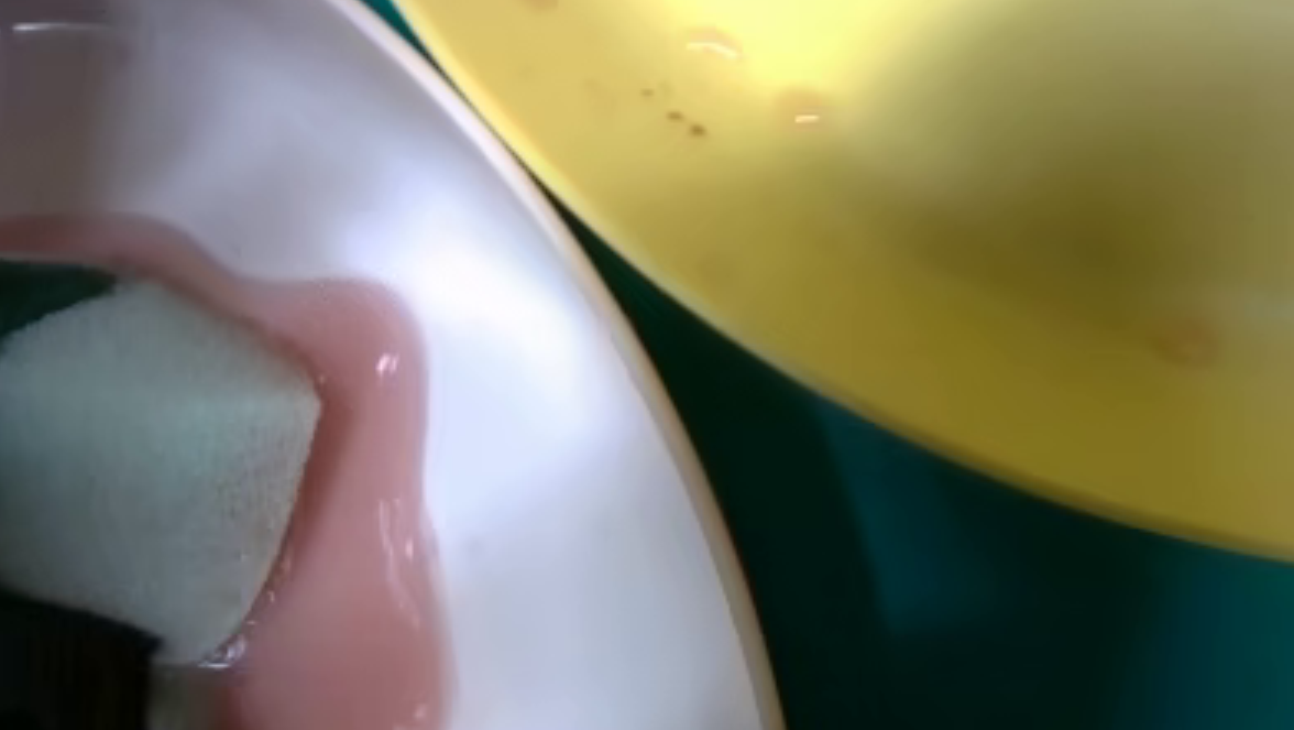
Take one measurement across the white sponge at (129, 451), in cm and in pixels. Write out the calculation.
True size ≈ 3.2 cm
Edges: (60, 602), (197, 305)
Size in the image = √((197 - 60)² + (602 - 305)²) = 327 px
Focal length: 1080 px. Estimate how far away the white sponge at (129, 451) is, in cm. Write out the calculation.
Distance = focal length × true size / size in the image = 1080 × 3.2 / 327 = 10.6 cm
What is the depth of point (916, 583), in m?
0.10
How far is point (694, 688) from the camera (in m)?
0.10
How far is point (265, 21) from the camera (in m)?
0.10
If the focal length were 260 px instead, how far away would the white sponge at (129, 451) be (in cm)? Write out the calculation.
Distance = focal length × true size / size in the image = 260 × 3.2 / 327 = 2.5 cm
